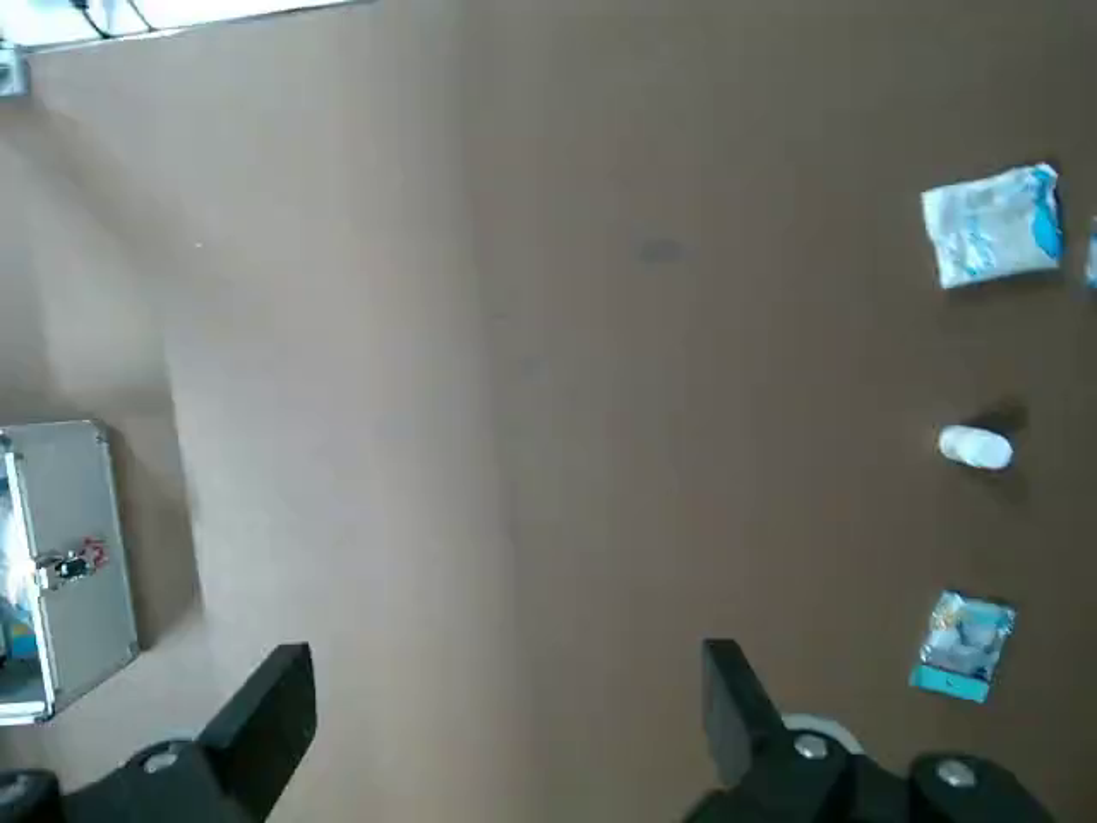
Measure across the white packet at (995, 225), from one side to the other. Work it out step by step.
True size ≈ 8.8 cm
Edges: (987, 178), (1005, 274)
Size in pixels = √((1005 − 987)² + (274 − 178)²) = 98 px
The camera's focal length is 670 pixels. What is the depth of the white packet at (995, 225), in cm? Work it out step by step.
Depth = focal length × true size ÷ size in pixels = 670 × 8.8 ÷ 98 = 60.2 cm
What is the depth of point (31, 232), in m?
0.64
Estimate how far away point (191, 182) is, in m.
0.63
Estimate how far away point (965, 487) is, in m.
0.63
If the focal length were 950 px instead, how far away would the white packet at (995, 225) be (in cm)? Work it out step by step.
Depth = focal length × true size ÷ size in pixels = 950 × 8.8 ÷ 98 = 85.3 cm
